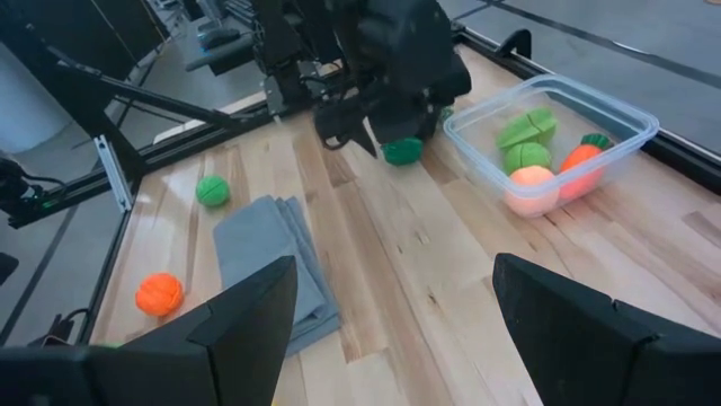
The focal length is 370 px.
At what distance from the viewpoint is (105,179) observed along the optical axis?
2.468 feet

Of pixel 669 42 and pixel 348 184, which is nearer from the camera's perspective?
pixel 348 184

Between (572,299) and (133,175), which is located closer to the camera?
(572,299)

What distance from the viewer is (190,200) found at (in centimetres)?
63.7

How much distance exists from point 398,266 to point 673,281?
25.1 cm

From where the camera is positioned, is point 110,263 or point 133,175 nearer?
point 110,263

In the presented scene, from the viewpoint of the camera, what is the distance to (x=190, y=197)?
64.3 cm

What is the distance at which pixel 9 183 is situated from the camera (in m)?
0.709

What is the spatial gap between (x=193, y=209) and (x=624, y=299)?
1.967ft

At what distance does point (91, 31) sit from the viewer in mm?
3804

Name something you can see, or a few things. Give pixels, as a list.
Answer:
- dark green toy vegetable (400, 149)
- clear tupperware (631, 116)

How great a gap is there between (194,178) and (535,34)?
263.2 cm

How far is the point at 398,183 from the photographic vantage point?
1.679 feet

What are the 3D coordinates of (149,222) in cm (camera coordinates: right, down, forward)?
(-36.5, 3.1, 62.3)

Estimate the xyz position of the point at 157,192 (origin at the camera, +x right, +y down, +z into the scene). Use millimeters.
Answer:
(-390, -23, 691)

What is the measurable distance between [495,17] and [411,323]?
3.169 meters

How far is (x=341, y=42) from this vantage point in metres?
0.351

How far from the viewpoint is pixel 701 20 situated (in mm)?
2087
